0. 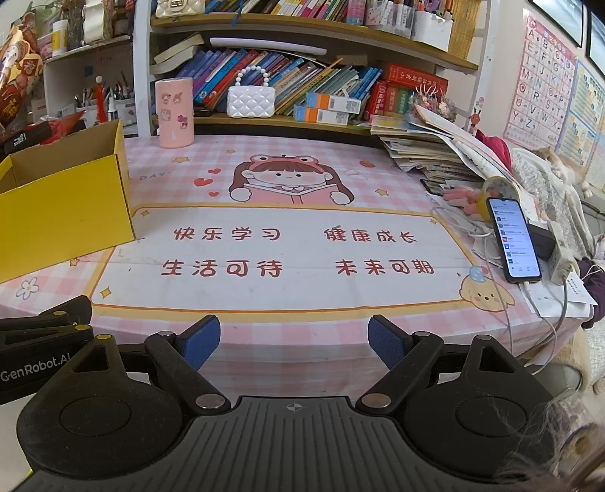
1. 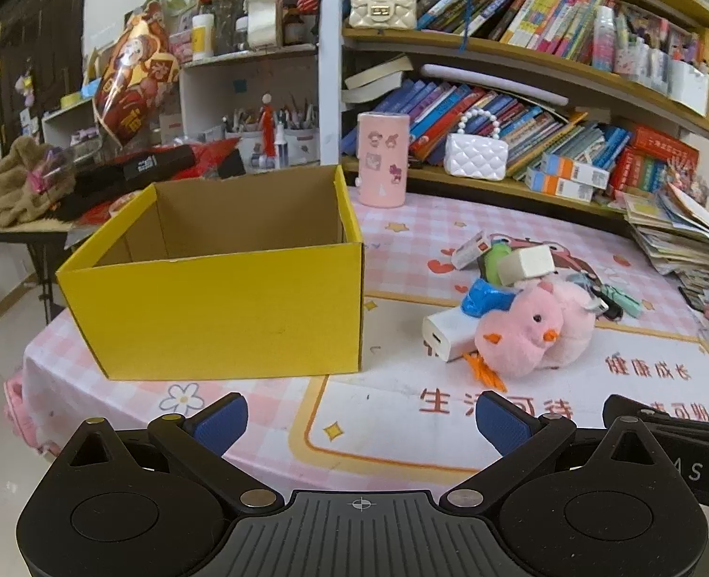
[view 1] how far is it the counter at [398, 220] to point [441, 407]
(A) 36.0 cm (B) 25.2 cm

(A) 36.0 cm

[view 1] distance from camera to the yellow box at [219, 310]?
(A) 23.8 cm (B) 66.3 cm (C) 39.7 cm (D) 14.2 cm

(A) 23.8 cm

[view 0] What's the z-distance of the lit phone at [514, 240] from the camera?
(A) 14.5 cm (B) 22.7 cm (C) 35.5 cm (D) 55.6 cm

(C) 35.5 cm

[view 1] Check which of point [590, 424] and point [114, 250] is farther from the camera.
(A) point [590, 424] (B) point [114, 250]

(B) point [114, 250]

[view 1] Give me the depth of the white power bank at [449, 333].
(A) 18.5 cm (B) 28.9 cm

(B) 28.9 cm

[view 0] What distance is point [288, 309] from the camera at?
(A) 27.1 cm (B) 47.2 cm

(A) 27.1 cm

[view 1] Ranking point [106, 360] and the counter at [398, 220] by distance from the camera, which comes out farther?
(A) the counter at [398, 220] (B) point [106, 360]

(A) the counter at [398, 220]

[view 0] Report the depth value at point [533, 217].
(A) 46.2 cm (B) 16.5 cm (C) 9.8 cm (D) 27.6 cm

(A) 46.2 cm

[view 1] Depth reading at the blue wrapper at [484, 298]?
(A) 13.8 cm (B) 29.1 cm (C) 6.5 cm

(B) 29.1 cm

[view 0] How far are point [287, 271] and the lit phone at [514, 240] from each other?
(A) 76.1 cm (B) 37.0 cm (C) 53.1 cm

(B) 37.0 cm

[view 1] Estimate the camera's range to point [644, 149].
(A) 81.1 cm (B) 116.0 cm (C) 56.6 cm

(C) 56.6 cm

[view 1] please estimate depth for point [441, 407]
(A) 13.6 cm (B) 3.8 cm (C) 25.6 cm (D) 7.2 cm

(C) 25.6 cm

